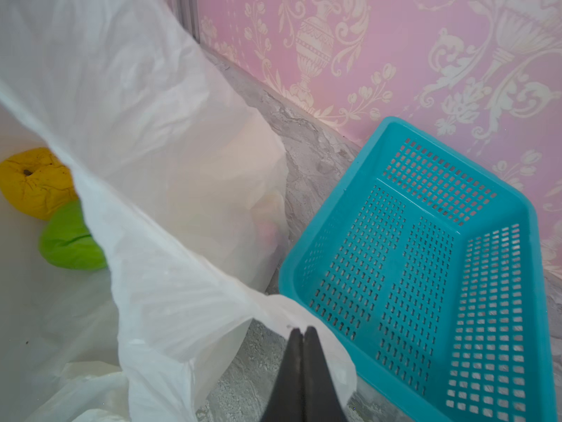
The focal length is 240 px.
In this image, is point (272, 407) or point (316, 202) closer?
point (272, 407)

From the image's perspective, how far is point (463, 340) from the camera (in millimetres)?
285

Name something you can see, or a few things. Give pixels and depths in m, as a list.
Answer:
- green fruit [69,241]: 0.245 m
- wrinkled yellow fruit [33,183]: 0.270 m

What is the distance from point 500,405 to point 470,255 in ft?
0.680

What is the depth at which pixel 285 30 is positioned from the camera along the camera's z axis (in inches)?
18.22

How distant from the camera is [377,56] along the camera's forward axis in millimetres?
390

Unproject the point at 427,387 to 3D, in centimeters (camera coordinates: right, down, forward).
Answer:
(17.7, 19.8, 27.3)

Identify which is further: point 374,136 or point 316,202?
point 316,202

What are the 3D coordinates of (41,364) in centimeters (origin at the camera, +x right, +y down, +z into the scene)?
(-21.7, 13.0, 24.1)

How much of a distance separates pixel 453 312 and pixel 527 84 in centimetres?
31.8

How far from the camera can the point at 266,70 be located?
545 mm

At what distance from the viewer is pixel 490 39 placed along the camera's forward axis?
11.55 inches

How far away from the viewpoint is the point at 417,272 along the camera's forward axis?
0.356 meters

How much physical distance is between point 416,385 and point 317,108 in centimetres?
48.8

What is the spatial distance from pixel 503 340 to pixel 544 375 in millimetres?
46

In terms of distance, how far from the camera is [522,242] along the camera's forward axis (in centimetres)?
29.6

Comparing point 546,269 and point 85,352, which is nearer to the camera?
point 85,352

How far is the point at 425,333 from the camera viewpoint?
0.306m
